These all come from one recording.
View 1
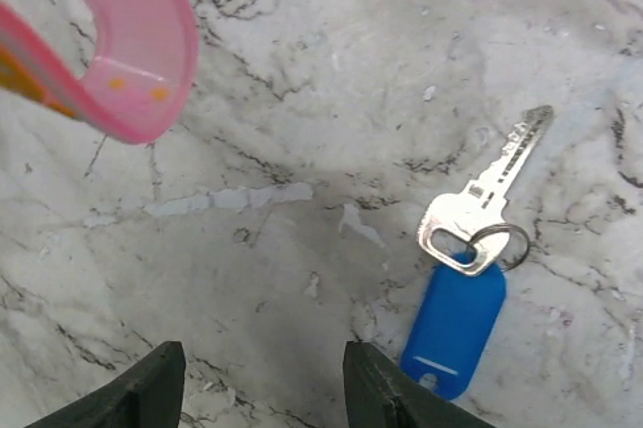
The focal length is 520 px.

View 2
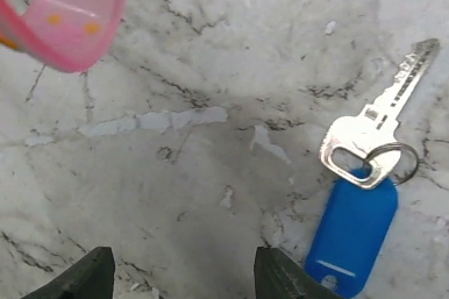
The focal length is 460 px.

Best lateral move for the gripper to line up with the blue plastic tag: right.
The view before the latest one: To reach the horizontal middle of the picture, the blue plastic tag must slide left.
